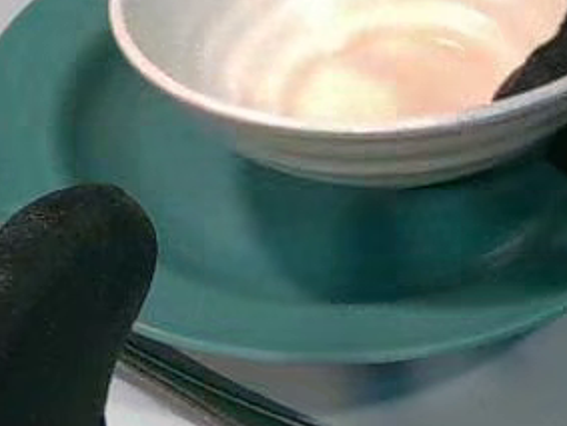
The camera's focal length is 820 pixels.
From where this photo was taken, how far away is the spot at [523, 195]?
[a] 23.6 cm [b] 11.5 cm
a
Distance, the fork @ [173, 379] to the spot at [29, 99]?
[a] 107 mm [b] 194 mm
a
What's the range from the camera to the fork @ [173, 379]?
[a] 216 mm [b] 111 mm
a
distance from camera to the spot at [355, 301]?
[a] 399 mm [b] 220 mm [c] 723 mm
b
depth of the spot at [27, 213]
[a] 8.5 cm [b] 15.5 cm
a
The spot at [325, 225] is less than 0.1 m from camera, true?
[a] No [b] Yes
a
